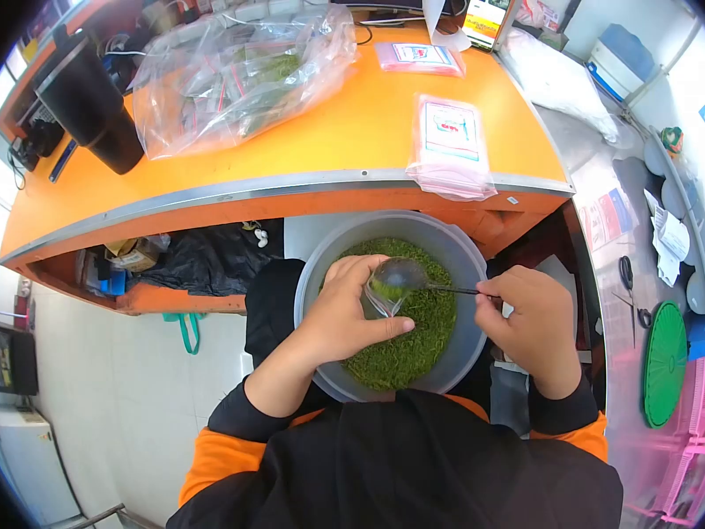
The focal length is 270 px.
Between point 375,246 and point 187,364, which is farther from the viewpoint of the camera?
point 187,364

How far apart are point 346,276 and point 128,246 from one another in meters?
1.017

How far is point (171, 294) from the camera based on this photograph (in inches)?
37.61

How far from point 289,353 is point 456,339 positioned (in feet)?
0.891

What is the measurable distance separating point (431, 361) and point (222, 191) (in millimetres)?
368

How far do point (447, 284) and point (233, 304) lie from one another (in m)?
0.792

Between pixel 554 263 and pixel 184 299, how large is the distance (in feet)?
4.082

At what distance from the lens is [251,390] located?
0.811 ft

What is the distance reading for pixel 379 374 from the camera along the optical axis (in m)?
0.371

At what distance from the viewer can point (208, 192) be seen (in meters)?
0.269

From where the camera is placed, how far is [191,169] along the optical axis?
0.880ft

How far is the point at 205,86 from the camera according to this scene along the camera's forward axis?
9.23 inches

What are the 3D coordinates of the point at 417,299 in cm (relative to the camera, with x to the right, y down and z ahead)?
(10.5, 5.8, 43.2)

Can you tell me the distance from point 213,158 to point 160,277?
38.74 inches

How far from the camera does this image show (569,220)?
311mm

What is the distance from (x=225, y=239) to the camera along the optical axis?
3.369 feet

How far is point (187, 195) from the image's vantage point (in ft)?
0.892

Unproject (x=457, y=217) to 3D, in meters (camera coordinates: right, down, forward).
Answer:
(0.145, -0.066, 0.354)

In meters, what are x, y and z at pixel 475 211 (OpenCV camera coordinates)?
(0.171, -0.075, 0.346)
